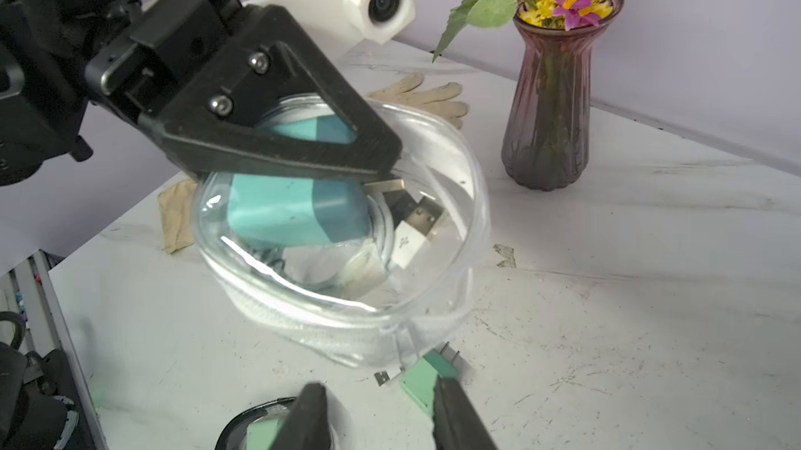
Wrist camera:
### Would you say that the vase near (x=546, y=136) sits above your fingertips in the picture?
Yes.

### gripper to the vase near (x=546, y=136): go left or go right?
Right.

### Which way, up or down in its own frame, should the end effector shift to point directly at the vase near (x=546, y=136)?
Down.

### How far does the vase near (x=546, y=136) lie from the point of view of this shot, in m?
0.441 m.

